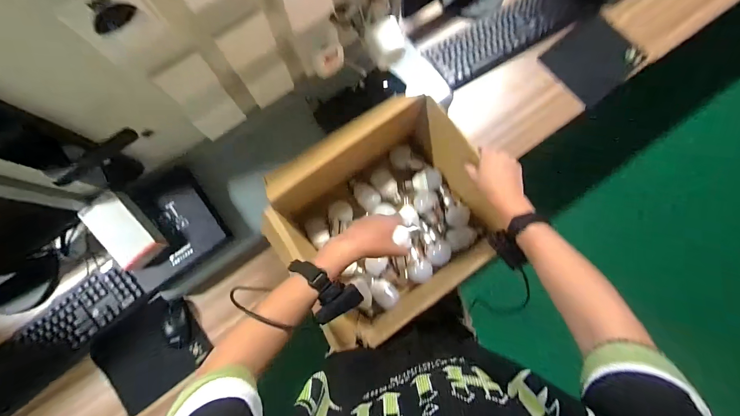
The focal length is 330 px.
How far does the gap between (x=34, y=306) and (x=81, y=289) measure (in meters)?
0.161

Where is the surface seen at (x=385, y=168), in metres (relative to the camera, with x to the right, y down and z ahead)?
(0.038, -0.098, 0.813)

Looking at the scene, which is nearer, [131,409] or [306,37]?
[306,37]

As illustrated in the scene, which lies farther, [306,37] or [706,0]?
[706,0]

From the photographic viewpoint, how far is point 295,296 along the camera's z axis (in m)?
0.476

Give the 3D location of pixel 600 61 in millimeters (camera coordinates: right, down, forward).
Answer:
(716, -455, 1021)

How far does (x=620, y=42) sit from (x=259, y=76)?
1.037 m

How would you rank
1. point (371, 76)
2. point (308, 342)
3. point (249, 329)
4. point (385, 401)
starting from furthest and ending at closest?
1. point (371, 76)
2. point (308, 342)
3. point (249, 329)
4. point (385, 401)

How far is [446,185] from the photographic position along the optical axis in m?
0.811

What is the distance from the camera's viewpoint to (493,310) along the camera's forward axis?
66.7 centimetres

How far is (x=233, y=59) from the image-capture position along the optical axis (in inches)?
21.39

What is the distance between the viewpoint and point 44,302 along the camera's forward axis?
2.713ft

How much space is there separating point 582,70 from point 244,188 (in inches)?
43.50

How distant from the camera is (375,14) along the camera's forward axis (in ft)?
2.259

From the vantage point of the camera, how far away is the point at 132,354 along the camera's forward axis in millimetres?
805

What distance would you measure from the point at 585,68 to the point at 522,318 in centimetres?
91.0

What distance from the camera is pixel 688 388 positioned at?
307mm

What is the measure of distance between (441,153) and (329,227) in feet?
1.023

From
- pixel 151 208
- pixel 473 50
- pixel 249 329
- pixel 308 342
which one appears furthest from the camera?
pixel 473 50

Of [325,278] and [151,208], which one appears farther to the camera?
[151,208]

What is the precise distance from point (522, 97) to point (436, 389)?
0.830m

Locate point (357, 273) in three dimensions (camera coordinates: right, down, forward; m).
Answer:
(-0.031, 0.156, 0.787)

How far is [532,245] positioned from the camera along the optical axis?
19.04 inches
